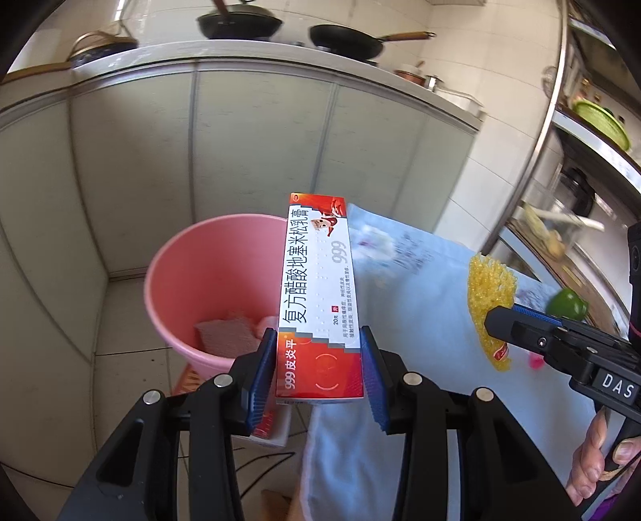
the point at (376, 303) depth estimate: 25.9 centimeters.
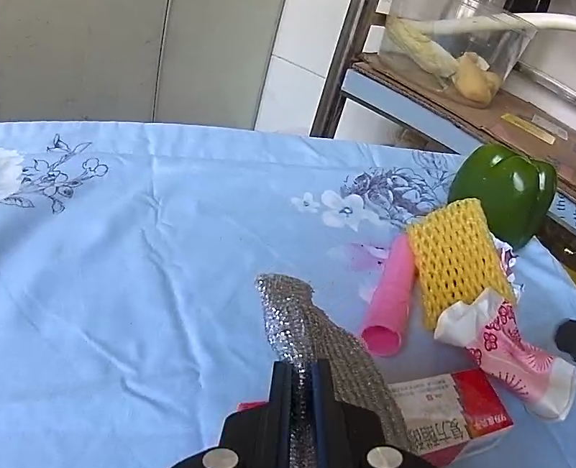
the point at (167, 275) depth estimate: 25.1 centimeters.
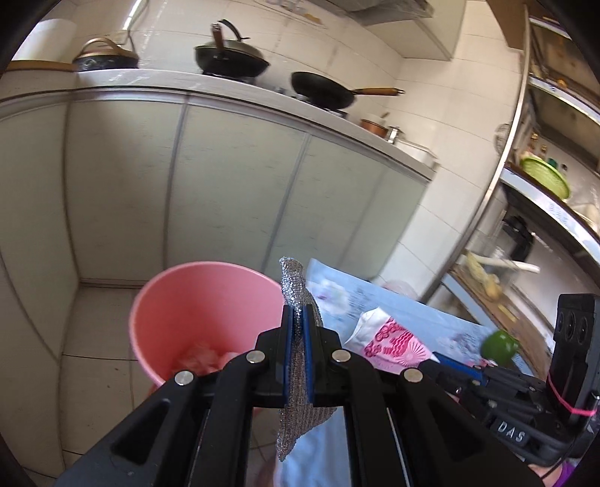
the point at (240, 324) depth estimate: 38.4 centimeters.
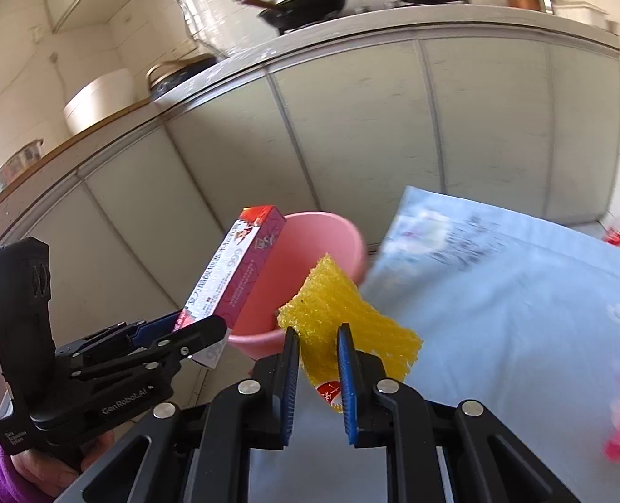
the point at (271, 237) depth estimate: 22.7 centimeters.
